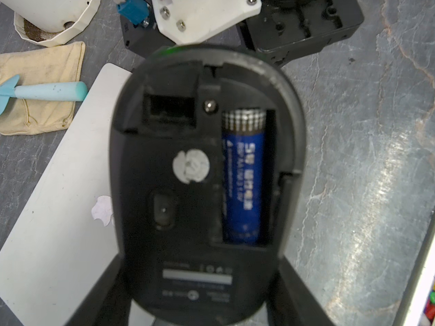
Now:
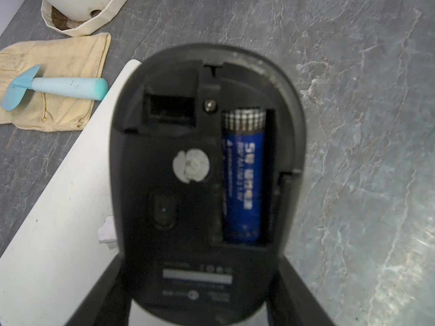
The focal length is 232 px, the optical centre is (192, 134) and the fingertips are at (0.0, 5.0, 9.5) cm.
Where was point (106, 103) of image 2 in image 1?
[88, 103]
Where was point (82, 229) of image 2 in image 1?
[77, 212]
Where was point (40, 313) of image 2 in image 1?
[46, 288]
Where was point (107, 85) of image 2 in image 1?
[86, 87]
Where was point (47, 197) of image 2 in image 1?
[40, 191]
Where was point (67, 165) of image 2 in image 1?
[56, 160]
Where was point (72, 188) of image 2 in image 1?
[64, 178]
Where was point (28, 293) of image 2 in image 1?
[32, 276]
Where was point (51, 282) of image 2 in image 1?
[53, 261]
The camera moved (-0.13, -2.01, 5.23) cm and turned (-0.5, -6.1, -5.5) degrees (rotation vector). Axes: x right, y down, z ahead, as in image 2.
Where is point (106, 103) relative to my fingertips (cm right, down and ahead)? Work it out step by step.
In image 1: (88, 103)
Lens distortion: small, but non-square pixels can throw off triangulation
Depth by eye ≈ 27.5 cm
Right of the camera ≈ -10.1 cm
Down from the camera ≈ -3.5 cm
Offset = (right, down, depth) - fingertips = (-10.1, -3.5, 27.5) - (0.0, 5.0, 9.5) = (-10.1, -8.5, 18.0) cm
Would closing now pinch that exact spot? no
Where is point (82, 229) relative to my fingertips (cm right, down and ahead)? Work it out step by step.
In image 1: (77, 212)
Lens distortion: small
Corrected for the turn = (77, 212) rotated by (0.5, 6.1, 5.5) degrees = (100, 197)
Parallax in y = 197 - 229 = -32 px
Pixels from centre = 197 - 134 = 63 px
Depth = (focal length × move down - pixels from centre × move ahead) / parallax = (232 × (-2.01) - 63 × 5.23) / (-32) = (-466.32 - 329.49) / (-32) = -795.81 / (-32) = 24.9 cm
Right of the camera ≈ -11.8 cm
Down from the camera ≈ 9.6 cm
Offset = (right, down, depth) - fingertips = (-11.8, 9.6, 24.9) - (0.0, 5.0, 9.5) = (-11.8, 4.6, 15.4) cm
Would closing now pinch that exact spot? no
